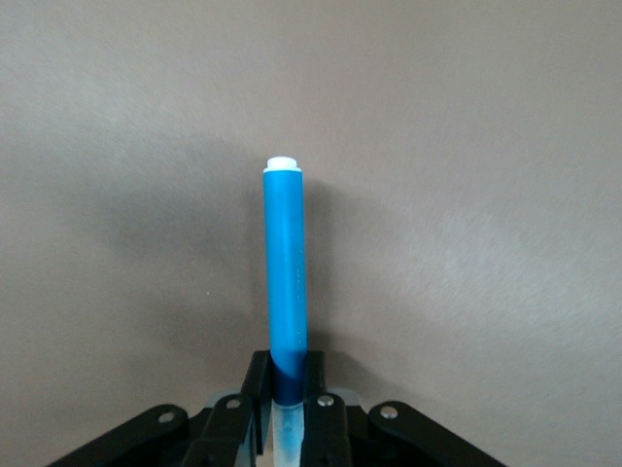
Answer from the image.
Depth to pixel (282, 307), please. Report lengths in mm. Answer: 142mm
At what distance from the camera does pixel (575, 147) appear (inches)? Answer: 6.4in
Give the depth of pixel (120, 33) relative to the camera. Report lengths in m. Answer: 0.177m
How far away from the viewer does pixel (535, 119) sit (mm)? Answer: 163mm
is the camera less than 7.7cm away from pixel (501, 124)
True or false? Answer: false
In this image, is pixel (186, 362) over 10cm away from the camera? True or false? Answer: true
